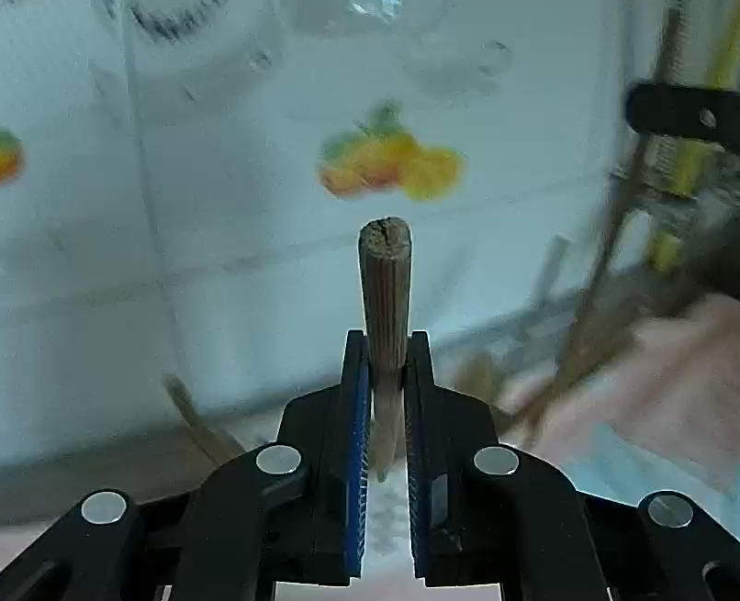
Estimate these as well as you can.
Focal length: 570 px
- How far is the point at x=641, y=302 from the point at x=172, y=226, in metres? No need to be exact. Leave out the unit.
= 0.43
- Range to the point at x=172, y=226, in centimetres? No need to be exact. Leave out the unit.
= 29
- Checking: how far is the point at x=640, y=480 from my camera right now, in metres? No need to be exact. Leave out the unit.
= 0.44
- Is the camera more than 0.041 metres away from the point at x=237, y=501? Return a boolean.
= True
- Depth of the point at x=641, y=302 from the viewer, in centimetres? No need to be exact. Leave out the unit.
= 50
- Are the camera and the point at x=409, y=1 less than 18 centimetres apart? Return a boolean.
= False
